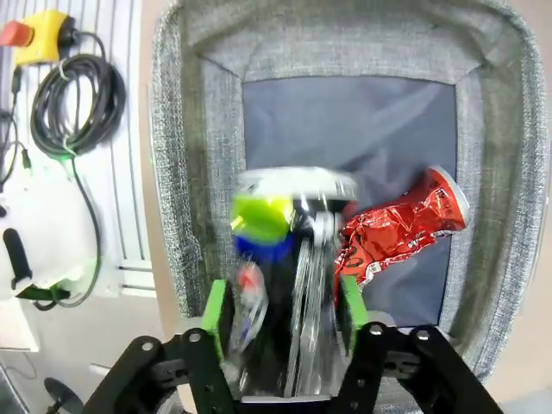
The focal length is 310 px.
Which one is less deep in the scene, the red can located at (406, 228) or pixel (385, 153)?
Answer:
the red can located at (406, 228)
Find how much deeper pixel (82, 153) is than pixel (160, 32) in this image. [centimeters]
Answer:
21.5cm
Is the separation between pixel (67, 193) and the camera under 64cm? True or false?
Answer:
true
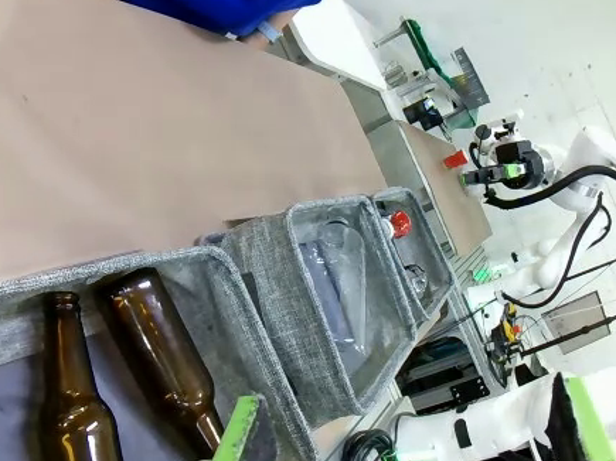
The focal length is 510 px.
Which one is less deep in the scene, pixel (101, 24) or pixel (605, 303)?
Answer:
pixel (101, 24)
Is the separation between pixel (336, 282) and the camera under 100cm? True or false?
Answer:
true
